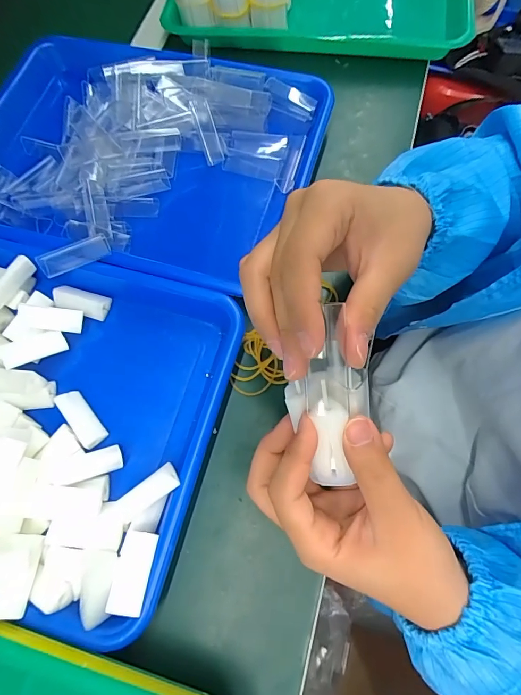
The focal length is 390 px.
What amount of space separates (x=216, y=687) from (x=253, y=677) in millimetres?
24

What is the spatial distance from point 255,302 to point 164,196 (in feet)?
0.79

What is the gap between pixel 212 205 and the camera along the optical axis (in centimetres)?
39.6

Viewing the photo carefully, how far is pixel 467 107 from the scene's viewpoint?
75.9 centimetres

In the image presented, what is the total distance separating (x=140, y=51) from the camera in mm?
403

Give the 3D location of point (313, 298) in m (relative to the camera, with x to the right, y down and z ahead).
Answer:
(0.023, -0.021, 0.172)

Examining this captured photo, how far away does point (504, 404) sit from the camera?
0.900ft

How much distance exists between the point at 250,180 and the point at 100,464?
0.28 meters

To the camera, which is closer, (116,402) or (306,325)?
(306,325)

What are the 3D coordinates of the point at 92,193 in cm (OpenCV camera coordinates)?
(-15.3, -14.0, 35.7)

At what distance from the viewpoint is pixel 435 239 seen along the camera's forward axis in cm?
22.7

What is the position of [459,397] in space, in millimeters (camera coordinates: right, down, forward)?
(171, 43, 336)

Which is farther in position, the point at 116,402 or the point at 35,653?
the point at 116,402

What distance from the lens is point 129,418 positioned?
1.010 feet

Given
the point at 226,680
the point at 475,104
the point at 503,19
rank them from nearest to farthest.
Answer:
the point at 226,680 < the point at 475,104 < the point at 503,19

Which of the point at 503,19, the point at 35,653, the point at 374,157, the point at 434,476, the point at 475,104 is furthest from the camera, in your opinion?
the point at 503,19

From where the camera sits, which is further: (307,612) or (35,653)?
(307,612)

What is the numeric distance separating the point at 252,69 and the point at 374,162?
0.15 meters

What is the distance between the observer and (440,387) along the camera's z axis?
0.35m

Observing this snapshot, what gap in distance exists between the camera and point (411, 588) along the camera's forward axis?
0.625ft

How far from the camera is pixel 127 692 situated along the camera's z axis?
0.707 feet

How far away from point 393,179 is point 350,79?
10.64 inches

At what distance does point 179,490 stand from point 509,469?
0.23 metres
